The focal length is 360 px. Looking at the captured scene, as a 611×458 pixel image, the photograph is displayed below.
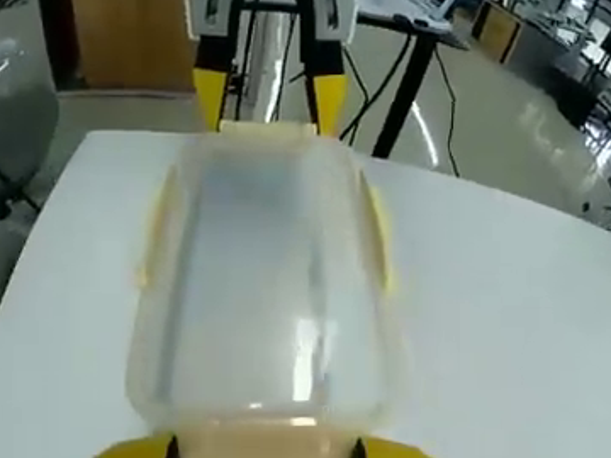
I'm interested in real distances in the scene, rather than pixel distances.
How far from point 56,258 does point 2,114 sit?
0.94 m

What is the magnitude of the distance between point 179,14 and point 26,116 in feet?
3.05

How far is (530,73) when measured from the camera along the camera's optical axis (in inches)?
145.38

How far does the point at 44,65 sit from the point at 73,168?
1.84 meters

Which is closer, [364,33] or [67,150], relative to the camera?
[67,150]

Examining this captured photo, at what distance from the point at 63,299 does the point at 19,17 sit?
4.50 meters

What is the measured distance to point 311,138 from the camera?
213mm

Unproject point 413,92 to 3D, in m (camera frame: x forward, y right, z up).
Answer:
(0.607, 0.202, 0.253)

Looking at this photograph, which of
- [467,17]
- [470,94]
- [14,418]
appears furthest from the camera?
[467,17]

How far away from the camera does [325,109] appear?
217 millimetres

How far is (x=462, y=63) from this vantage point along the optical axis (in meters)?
3.23

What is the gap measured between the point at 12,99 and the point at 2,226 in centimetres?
52.9

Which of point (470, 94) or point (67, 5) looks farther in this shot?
point (470, 94)

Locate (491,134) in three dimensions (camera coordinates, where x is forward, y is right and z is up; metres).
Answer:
(2.303, 1.364, 0.707)

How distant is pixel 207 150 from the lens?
0.21 m

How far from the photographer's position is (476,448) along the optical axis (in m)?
0.21

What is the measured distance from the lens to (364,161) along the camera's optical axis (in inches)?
15.18

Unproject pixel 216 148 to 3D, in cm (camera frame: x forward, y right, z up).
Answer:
(20.8, -5.3, 4.9)

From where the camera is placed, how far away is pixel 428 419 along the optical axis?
224 mm

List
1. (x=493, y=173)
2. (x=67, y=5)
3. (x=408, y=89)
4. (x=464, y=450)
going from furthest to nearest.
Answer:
(x=493, y=173), (x=67, y=5), (x=408, y=89), (x=464, y=450)

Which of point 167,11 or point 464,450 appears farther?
point 167,11

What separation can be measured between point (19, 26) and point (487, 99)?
4.58m

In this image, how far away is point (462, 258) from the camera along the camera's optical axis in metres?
0.33
